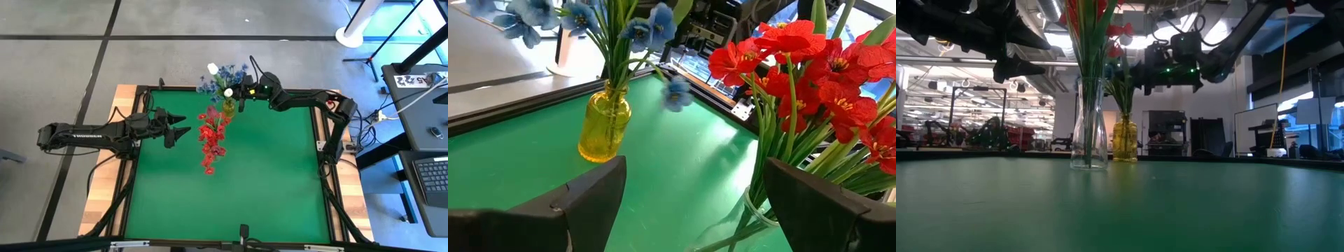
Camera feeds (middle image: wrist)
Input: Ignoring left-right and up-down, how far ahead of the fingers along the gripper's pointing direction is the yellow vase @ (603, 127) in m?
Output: ~0.210 meters
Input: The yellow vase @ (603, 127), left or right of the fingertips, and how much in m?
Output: Left by 0.112 meters
